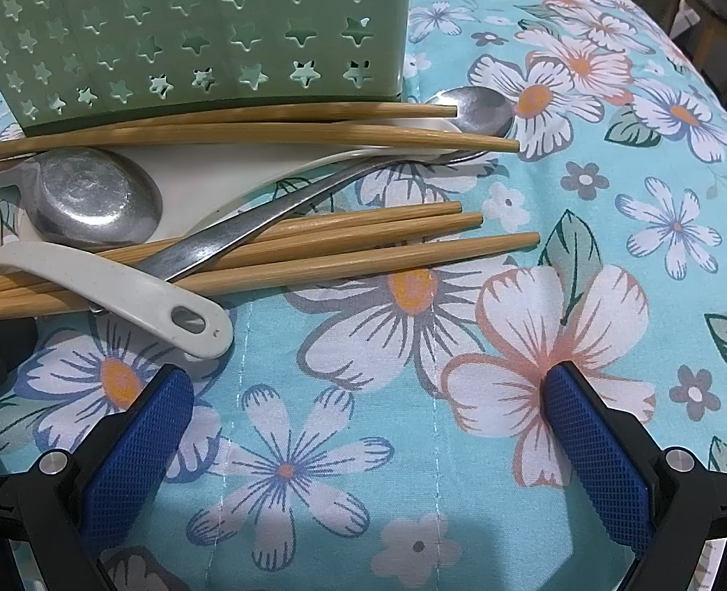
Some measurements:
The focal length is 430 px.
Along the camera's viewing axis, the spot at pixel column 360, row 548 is 8.2 centimeters out.
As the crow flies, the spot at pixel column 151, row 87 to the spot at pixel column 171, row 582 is 15.8 centimeters.
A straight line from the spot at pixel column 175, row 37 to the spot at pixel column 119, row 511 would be 13.9 centimeters long.
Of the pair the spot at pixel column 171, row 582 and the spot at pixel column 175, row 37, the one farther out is the spot at pixel column 175, row 37.
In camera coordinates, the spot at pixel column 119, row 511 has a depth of 6.9 centimeters.
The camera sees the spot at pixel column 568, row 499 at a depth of 8.7 centimeters.
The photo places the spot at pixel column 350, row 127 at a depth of 13.2 centimeters.
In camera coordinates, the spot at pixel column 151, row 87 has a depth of 13.2 centimeters.
